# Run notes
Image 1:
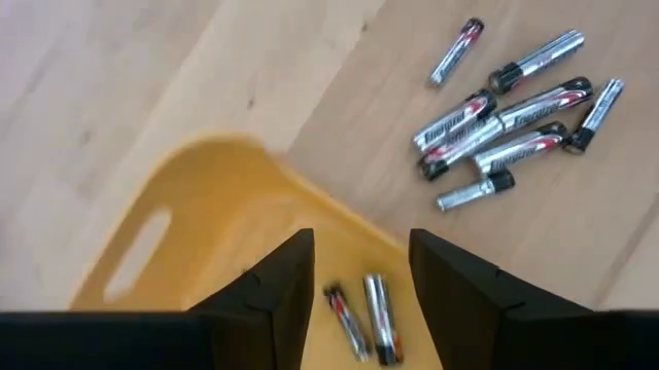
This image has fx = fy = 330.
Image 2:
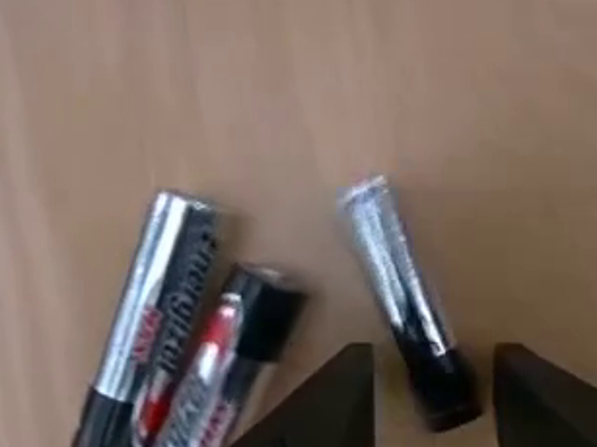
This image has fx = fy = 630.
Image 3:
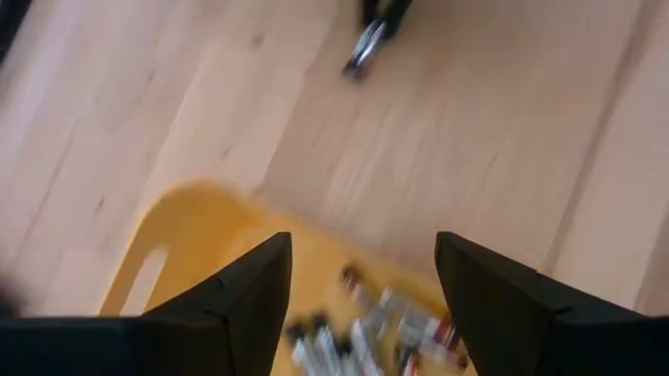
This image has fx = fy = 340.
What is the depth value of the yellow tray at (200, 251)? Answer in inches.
8.5 inches

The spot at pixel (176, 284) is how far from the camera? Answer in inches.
8.2 inches

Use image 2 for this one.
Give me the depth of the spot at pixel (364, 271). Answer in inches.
4.3 inches

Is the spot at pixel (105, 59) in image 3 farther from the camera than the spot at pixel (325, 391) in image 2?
Yes

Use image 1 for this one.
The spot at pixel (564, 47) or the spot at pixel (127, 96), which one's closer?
The spot at pixel (564, 47)

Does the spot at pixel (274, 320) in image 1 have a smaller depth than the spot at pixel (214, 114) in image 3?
Yes

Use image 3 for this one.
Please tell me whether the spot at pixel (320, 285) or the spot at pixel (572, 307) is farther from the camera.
The spot at pixel (320, 285)

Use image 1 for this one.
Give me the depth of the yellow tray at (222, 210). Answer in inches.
7.4 inches

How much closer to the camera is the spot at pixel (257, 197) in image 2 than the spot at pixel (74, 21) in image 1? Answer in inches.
4.4 inches

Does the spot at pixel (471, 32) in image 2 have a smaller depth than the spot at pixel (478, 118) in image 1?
Yes

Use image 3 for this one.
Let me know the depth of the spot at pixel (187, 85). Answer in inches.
10.6 inches

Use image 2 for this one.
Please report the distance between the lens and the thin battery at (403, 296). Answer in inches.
4.1 inches

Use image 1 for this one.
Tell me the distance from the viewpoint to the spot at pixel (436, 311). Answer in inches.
3.4 inches

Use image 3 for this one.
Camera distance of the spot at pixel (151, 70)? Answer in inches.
11.1 inches

